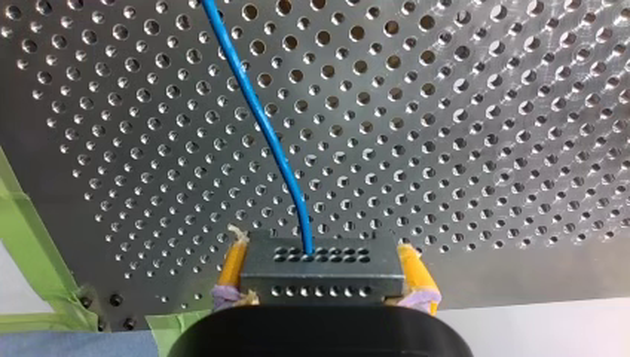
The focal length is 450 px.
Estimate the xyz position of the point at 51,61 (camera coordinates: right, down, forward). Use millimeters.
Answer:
(-164, -80, 278)

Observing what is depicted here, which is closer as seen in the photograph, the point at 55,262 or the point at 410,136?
the point at 410,136

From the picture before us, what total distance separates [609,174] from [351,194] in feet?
0.57

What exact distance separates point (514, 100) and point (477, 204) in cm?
7.9

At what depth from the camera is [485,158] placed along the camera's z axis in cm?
30.0

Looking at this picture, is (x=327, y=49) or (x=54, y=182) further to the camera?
(x=54, y=182)

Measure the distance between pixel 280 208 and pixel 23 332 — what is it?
12.93 inches

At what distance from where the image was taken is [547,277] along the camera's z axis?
35.1 cm

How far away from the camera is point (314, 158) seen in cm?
31.2

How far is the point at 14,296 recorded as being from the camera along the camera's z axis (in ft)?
1.30

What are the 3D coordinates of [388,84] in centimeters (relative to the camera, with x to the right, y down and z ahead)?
(4.4, -6.6, 27.6)

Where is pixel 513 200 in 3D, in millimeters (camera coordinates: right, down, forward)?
(138, 6, 316)

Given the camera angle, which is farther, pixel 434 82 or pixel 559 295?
pixel 559 295

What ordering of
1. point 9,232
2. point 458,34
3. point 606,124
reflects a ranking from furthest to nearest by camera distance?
point 9,232 → point 606,124 → point 458,34

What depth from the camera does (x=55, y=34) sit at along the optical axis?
10.53 inches

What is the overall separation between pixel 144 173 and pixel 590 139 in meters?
0.30

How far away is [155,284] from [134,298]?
0.087ft

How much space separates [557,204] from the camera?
316 millimetres

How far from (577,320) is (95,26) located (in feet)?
1.38

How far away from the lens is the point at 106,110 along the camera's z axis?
294 millimetres

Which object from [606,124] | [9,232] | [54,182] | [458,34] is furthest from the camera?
[9,232]

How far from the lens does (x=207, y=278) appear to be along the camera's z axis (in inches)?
14.53

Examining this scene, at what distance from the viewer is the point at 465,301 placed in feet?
1.21
